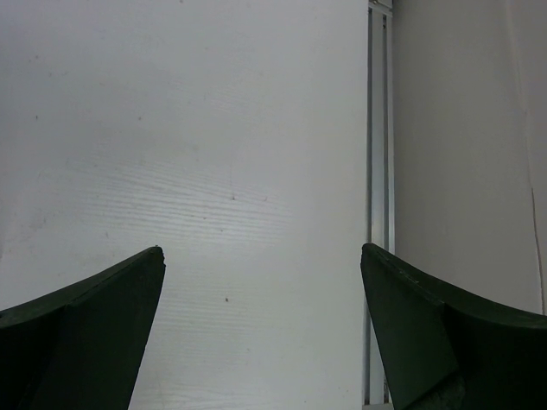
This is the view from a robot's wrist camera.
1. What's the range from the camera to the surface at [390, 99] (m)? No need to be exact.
0.52 m
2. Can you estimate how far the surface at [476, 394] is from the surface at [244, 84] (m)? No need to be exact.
0.39 m
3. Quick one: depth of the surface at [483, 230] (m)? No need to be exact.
0.38 m
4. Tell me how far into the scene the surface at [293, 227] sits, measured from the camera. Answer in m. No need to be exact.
0.39 m
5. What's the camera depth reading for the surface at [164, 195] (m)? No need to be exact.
0.34 m
